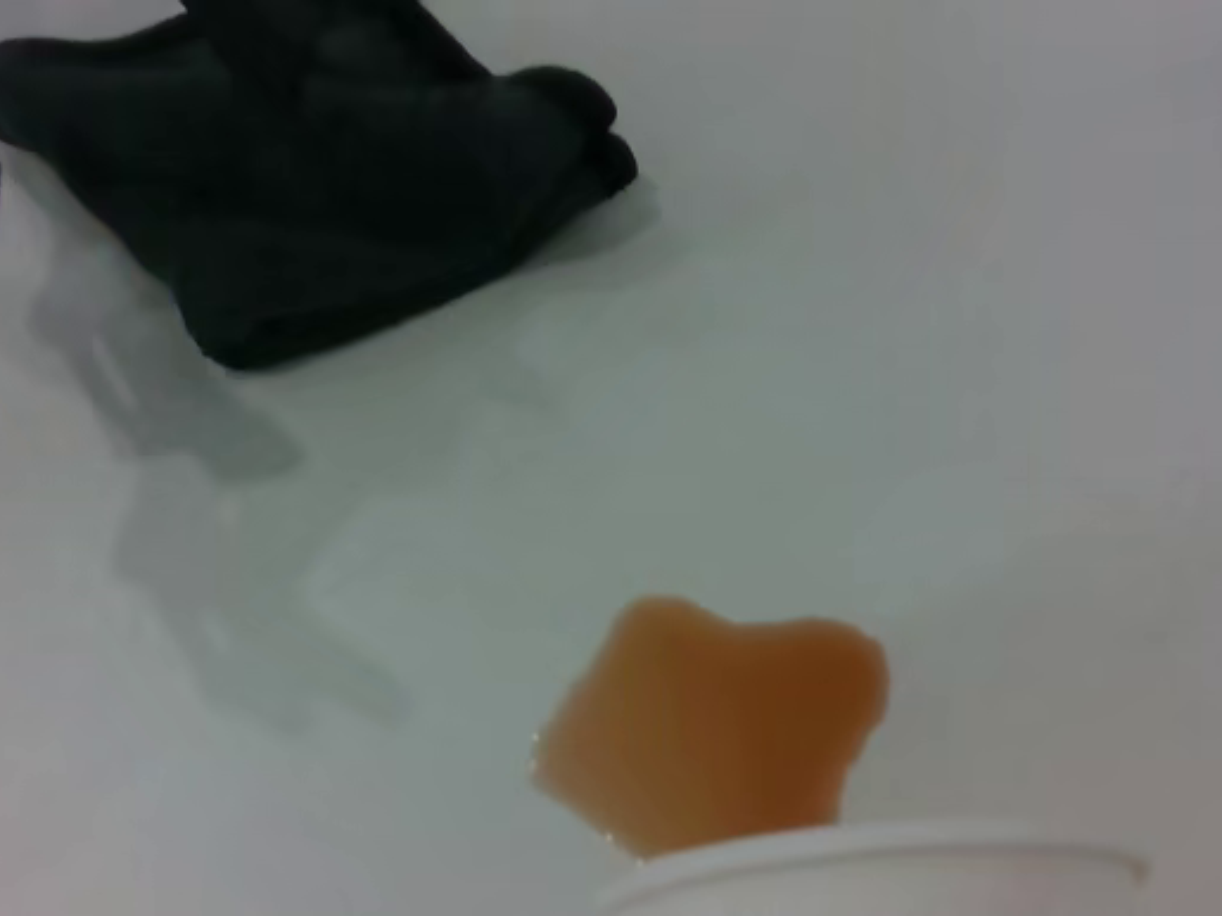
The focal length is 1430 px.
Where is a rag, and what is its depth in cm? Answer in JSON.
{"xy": [335, 179], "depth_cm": 29.1}
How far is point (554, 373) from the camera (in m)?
0.287
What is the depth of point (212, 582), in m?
0.272
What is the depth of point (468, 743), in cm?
24.9
